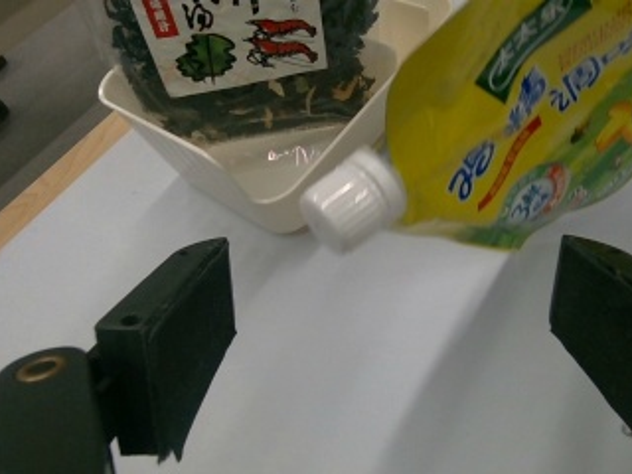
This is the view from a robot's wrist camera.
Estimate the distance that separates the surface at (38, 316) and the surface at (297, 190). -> 209 millimetres
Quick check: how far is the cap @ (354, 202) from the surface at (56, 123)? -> 1671 millimetres
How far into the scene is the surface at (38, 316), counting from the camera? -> 314 millimetres
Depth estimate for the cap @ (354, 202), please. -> 102 millimetres
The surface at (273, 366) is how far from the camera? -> 254 millimetres
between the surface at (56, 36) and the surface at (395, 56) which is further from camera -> the surface at (56, 36)
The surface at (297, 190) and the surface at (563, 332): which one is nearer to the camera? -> the surface at (563, 332)
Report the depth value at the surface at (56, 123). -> 1482 millimetres
